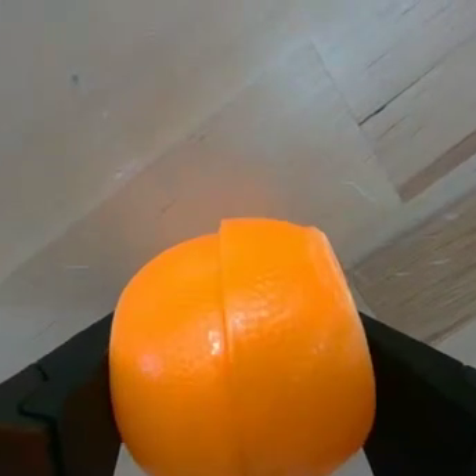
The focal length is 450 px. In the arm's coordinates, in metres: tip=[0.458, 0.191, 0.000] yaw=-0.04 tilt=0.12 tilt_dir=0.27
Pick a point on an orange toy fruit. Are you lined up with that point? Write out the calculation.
Orange toy fruit: pixel (240, 361)
Spot straight below the gripper: (244, 331)
Offset right in the image ≈ -0.009 m
Offset up in the image ≈ 0.015 m (as if seen from straight overhead; perspective puts the point's pixel below the landing spot)
Image right, in the arm's axes = (cos(yaw), sin(yaw)) = (cos(-0.04), sin(-0.04)) = (0.999, -0.040)
Image up, in the arm's axes = (-sin(yaw), cos(yaw)) = (0.040, 0.999)
Move = offset right × image right + offset up × image up = -0.009 × (0.999, -0.040) + 0.015 × (0.040, 0.999) = (-0.008, 0.015) m
New position = tip + move = (0.458, 0.191) + (-0.008, 0.015) = (0.450, 0.206) m
Length of the move = √((-0.008)² + 0.015²) = 0.017 m
Lined up (within 0.02 m)? 0.017 < 0.02, so yes
